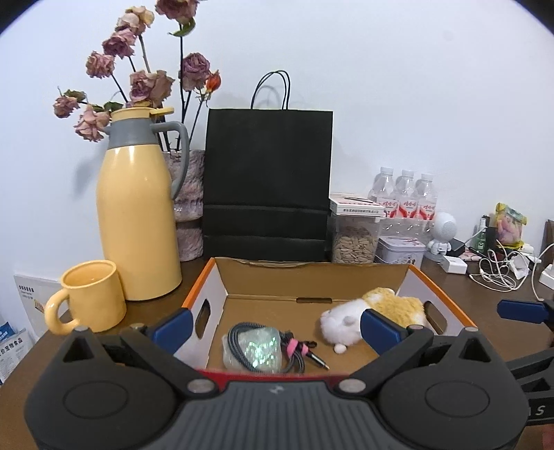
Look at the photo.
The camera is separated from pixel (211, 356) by 28.5 cm.
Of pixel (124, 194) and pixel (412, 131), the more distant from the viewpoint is pixel (412, 131).
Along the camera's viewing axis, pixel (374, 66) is 50.0 cm out.
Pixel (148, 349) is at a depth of 7.5 cm.
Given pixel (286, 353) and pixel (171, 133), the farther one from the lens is pixel (171, 133).
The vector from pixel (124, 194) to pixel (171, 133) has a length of 26.4 cm.
